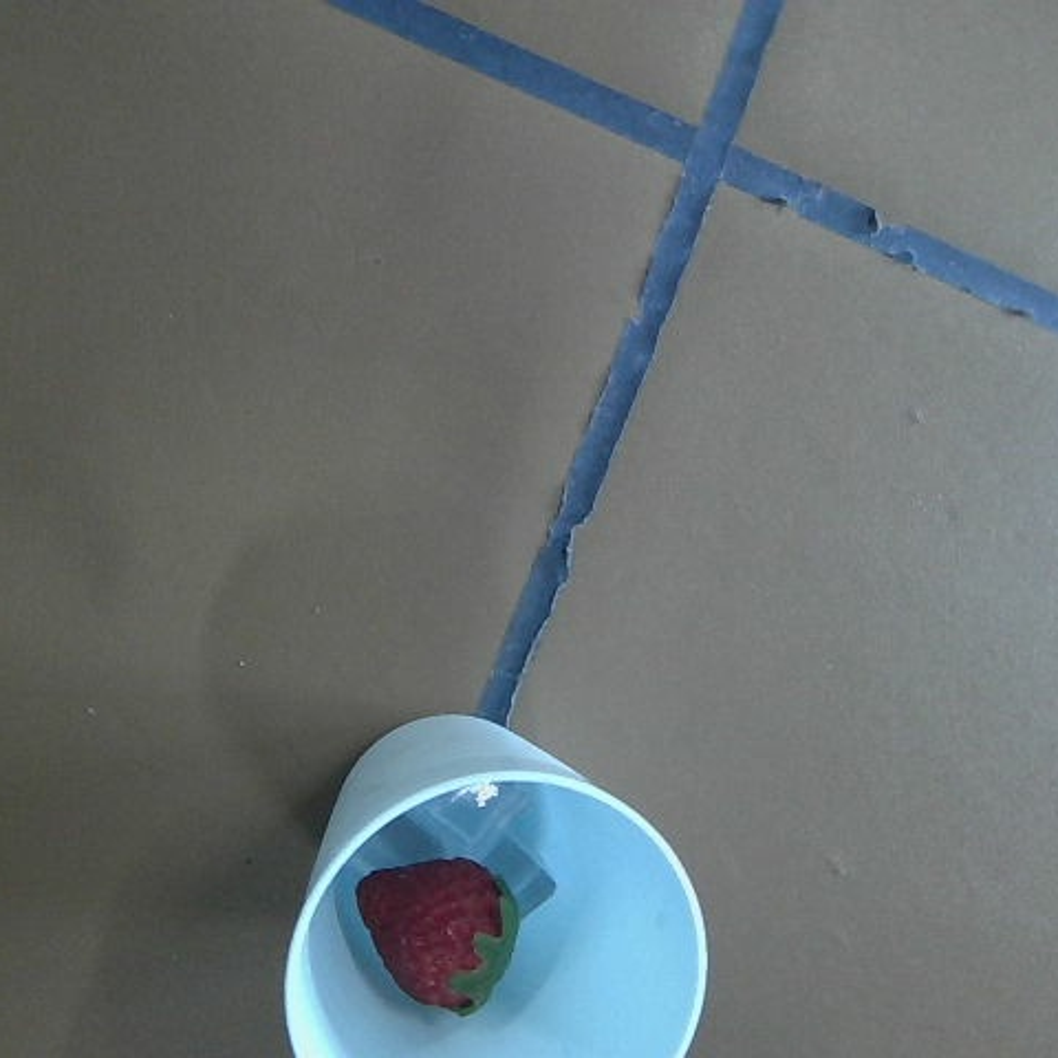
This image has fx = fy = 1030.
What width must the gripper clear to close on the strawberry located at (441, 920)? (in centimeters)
3.3 centimeters
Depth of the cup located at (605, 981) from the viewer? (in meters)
0.219 meters
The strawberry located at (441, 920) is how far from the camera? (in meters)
0.235 meters
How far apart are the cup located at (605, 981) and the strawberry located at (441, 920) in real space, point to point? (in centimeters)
3.9 centimeters
